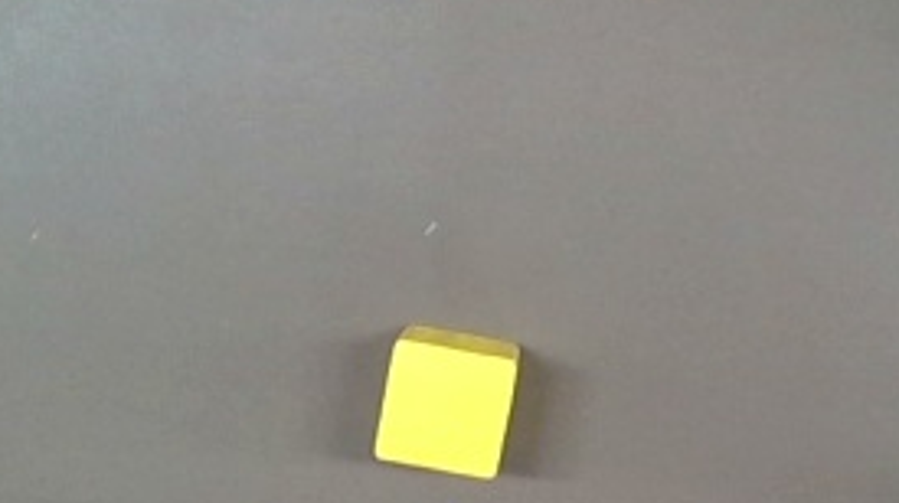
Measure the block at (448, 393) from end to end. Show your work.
Actual span ≈ 5.3 cm
Opposite edges: (435, 467), (459, 336)
Span in pixels = √((459 - 435)² + (467 - 336)²) = 133 px
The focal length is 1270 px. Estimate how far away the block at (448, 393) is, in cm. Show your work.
Depth = focal length · actual span / span in pixels = 1270 · 5.3 / 133 = 50.6 cm
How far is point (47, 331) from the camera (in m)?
0.554
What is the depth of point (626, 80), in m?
0.540
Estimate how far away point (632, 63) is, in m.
0.539
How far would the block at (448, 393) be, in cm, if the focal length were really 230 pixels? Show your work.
Depth = focal length · actual span / span in pixels = 230 · 5.3 / 133 = 9.2 cm
